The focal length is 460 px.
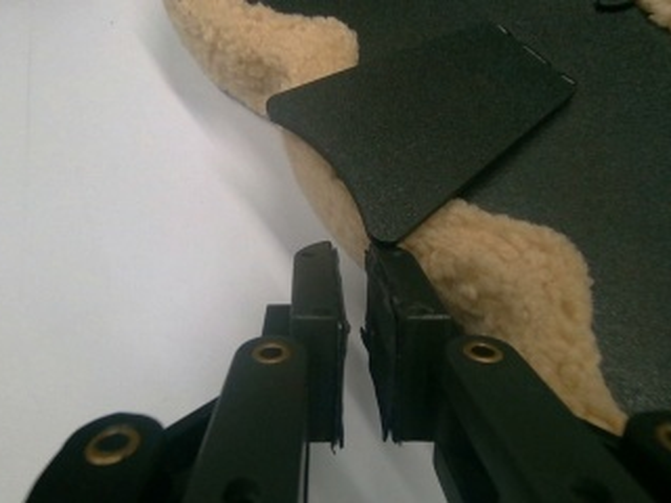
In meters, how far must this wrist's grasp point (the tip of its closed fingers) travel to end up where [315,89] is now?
0.049

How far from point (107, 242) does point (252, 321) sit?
53mm

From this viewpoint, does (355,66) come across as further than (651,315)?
Yes

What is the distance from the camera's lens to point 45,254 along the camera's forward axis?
135 mm

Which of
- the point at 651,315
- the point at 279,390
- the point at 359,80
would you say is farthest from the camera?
the point at 359,80

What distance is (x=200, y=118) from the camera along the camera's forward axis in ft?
0.510

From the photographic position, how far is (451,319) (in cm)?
7.2

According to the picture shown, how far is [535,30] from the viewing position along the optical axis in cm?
13.2

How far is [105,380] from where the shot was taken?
0.119 meters

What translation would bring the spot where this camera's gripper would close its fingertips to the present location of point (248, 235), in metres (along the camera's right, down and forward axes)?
(-0.029, -0.011, 0.024)

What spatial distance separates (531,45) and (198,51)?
101 millimetres

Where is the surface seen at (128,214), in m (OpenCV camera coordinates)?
(-0.065, -0.012, 0.140)

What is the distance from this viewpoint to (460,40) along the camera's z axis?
0.129 metres

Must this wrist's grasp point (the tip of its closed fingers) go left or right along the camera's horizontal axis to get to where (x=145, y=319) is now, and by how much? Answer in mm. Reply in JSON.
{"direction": "left", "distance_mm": 56}

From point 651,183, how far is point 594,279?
0.031m

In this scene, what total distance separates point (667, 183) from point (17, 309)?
175 mm

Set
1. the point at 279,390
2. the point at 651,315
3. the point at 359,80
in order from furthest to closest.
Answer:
the point at 359,80 → the point at 651,315 → the point at 279,390

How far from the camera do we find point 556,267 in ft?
0.319

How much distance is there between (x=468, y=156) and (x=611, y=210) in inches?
1.38

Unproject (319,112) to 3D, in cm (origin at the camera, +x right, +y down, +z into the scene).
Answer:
(-0.4, -3.5, 11.4)

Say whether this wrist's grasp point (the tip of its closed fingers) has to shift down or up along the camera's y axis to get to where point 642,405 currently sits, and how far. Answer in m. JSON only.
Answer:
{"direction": "down", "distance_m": 0.023}

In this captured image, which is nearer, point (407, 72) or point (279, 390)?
point (279, 390)

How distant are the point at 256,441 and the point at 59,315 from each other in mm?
102

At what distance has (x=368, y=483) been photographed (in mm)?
109

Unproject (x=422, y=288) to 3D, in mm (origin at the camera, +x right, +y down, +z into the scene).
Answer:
(14, 6, 77)

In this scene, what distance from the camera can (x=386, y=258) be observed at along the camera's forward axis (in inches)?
3.63
